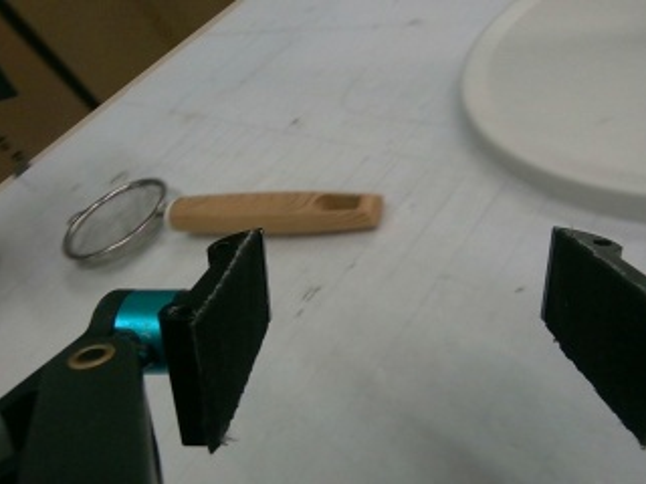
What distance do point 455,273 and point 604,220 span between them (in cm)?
5.5

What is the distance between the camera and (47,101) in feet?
5.458

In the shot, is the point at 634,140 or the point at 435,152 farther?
the point at 435,152

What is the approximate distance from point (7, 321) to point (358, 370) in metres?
0.244

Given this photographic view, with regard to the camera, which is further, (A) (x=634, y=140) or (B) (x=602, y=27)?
(B) (x=602, y=27)

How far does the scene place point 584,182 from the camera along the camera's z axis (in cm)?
14.7

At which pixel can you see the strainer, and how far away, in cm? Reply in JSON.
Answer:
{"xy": [279, 214], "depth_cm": 20.5}

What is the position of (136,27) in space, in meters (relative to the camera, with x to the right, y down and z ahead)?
(-0.717, -0.833, 1.755)

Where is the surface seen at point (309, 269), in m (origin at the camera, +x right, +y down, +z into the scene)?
(-0.005, 0.012, 0.195)

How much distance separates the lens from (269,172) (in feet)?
0.866

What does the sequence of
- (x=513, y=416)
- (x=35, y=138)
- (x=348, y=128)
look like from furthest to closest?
1. (x=35, y=138)
2. (x=348, y=128)
3. (x=513, y=416)

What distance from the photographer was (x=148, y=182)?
0.321 metres

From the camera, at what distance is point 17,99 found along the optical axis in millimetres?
1608

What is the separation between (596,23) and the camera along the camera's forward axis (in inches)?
7.93

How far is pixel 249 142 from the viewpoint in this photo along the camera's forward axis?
0.988 feet

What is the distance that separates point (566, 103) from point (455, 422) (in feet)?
0.448

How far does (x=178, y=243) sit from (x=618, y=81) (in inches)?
9.07

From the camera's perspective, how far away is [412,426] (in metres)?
0.131
